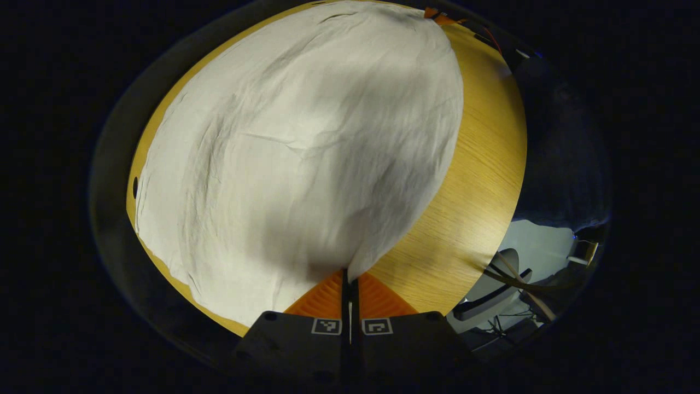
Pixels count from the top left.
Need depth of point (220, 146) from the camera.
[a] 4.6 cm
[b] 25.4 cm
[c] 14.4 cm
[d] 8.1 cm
c
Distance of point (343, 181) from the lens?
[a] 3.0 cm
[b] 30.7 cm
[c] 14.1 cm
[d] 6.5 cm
c
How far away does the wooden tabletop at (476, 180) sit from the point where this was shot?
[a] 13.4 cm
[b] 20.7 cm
a
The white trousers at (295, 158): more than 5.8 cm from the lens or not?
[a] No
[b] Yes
b
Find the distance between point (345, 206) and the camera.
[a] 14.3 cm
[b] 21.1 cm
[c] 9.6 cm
a
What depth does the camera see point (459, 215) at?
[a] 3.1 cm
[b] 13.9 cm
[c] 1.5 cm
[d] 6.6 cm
b
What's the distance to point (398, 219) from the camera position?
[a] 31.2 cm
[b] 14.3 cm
b
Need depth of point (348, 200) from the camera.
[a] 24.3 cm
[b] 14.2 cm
b
